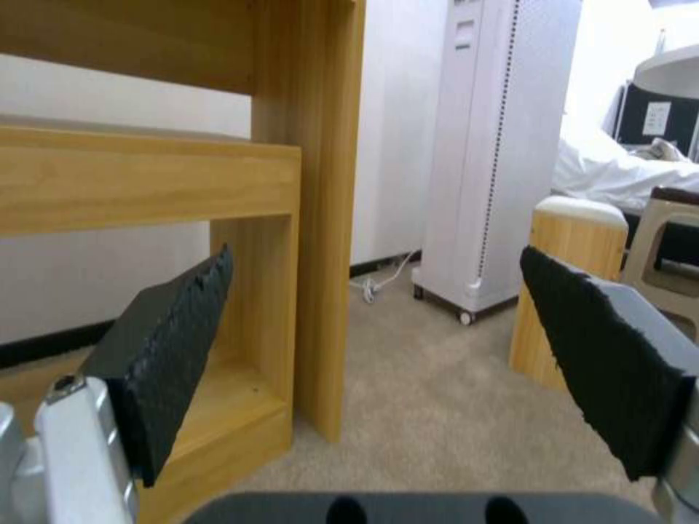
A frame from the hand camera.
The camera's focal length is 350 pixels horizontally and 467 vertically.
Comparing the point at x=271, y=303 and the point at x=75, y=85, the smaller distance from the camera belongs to the point at x=271, y=303.
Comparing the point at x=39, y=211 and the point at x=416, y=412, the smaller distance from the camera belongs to the point at x=39, y=211.
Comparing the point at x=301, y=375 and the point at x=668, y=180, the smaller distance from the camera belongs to the point at x=301, y=375.
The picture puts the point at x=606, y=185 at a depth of 72.2 in.
